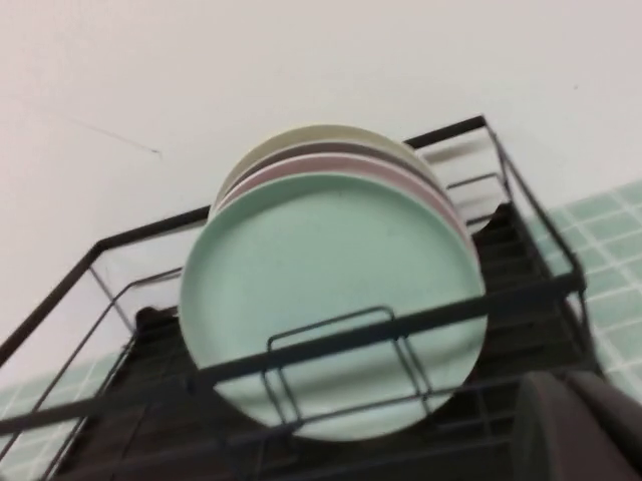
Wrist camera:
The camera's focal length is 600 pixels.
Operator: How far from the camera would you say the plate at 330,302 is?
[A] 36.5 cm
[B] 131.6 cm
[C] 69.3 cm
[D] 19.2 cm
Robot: A
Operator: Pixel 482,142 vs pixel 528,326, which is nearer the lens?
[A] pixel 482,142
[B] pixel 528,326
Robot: B
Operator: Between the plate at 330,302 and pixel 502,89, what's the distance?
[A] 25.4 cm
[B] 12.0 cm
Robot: A
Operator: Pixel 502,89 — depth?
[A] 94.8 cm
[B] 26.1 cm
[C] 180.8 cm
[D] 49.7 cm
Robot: D
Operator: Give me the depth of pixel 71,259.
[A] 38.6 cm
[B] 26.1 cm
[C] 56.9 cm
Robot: C
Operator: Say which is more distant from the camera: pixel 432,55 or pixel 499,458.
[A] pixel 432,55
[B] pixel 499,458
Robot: A
